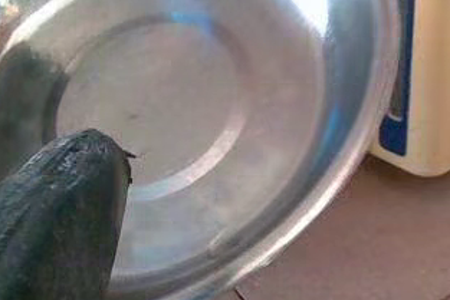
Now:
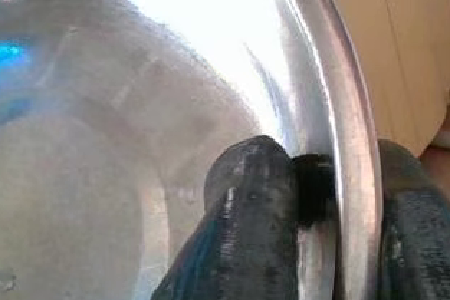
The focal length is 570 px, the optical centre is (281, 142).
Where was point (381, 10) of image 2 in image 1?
out of view
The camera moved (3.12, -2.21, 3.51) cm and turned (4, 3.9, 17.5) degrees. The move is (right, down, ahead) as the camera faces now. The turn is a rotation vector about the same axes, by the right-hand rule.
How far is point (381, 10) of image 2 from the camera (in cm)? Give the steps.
Same point in image 1: out of view, so can't triangulate
Depth by eye ≈ 26.5 cm
